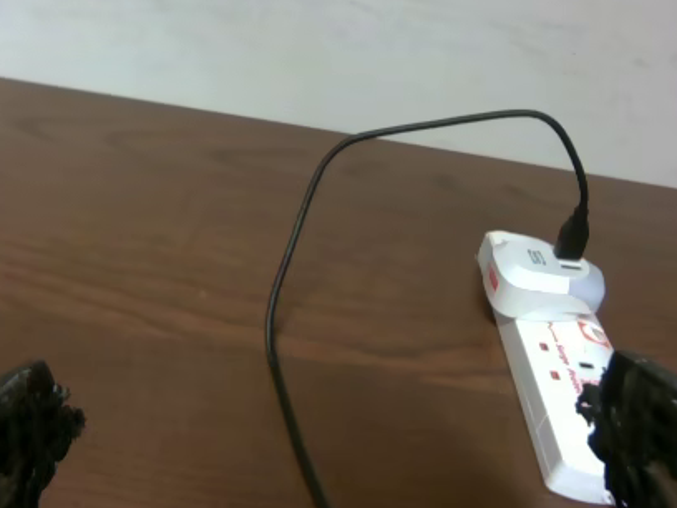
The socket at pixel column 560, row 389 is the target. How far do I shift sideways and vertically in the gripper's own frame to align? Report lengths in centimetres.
13.5 centimetres right, 14.4 centimetres down
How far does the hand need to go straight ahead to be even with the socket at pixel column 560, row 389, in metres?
Approximately 0.161 metres
